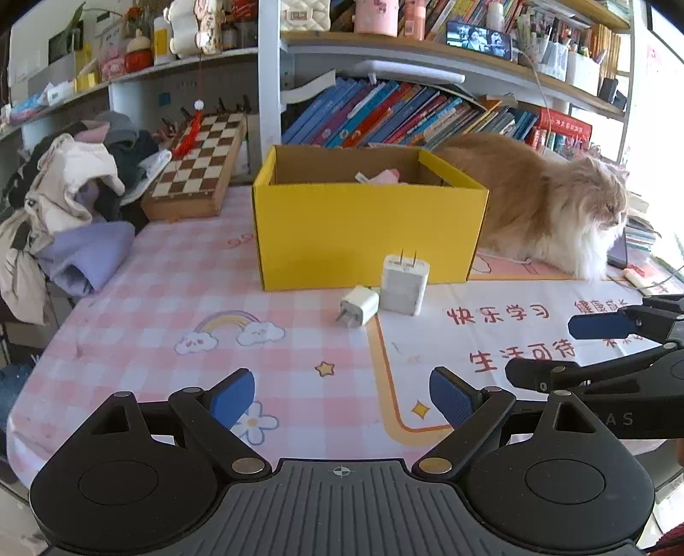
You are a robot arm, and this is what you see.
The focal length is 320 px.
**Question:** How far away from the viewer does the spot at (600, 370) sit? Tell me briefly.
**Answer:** 10.2 cm, roughly.

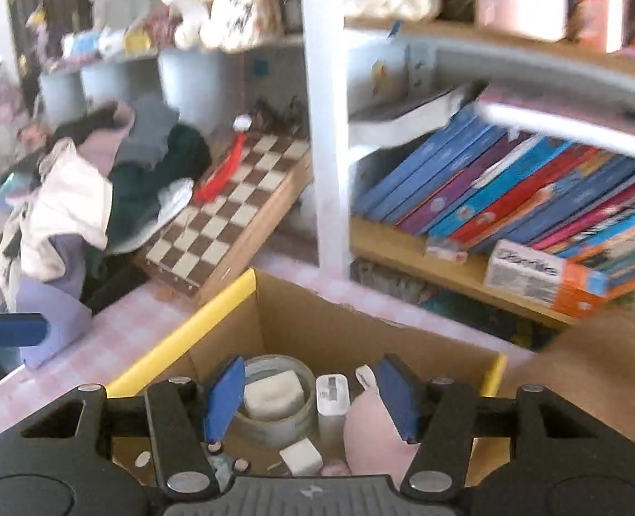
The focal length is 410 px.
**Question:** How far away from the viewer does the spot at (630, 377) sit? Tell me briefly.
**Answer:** 21.9 cm, roughly.

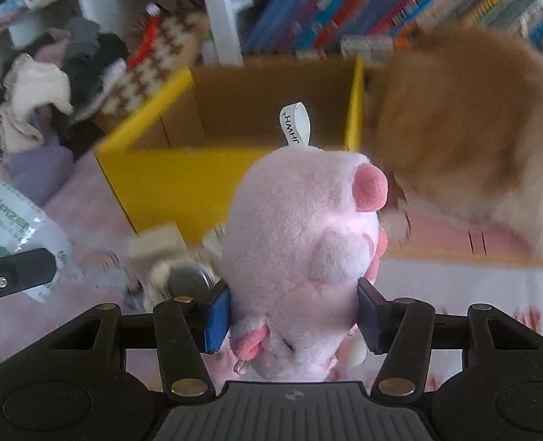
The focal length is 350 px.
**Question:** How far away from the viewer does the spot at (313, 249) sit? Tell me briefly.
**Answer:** 12.0 cm, roughly.

